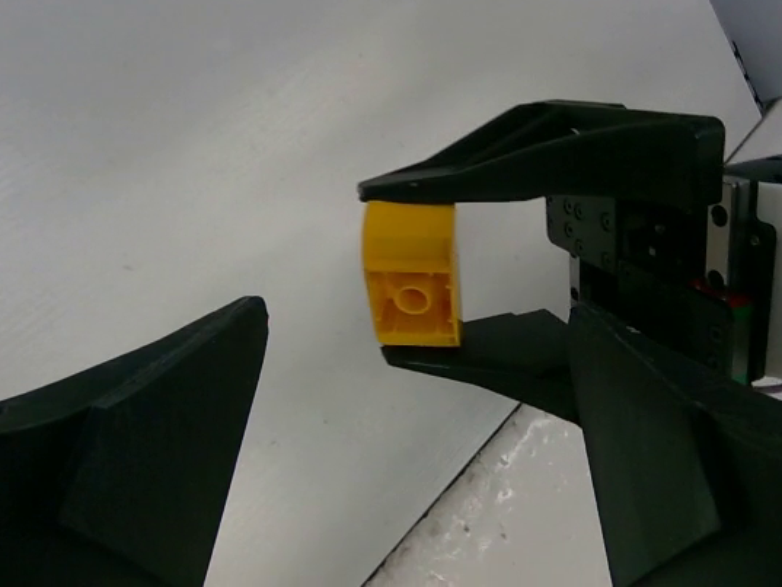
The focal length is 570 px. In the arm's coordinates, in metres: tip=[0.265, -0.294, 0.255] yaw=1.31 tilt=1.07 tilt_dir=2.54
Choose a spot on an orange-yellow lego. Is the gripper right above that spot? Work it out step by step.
Orange-yellow lego: pixel (408, 241)
Going straight down, the gripper lands at: (228, 301)
Error right in the picture ~ 0.019 m
Error up in the picture ~ 0.023 m
Picture right, in the arm's axes = (cos(yaw), sin(yaw)) = (cos(1.31), sin(1.31)) = (0.258, 0.966)
Picture up, in the arm's axes = (-sin(yaw), cos(yaw)) = (-0.966, 0.258)
Move = error right * picture right + error up * picture up = 0.019 * (0.258, 0.966) + 0.023 * (-0.966, 0.258) = (-0.017, 0.024) m
Goal = tip + move = (0.265, -0.294) + (-0.017, 0.024) = (0.248, -0.270) m
Length of the move = sqrt((-0.017)**2 + 0.024**2) = 0.029 m
Lined up (within 0.02 m)? 0.029 >= 0.02, so no
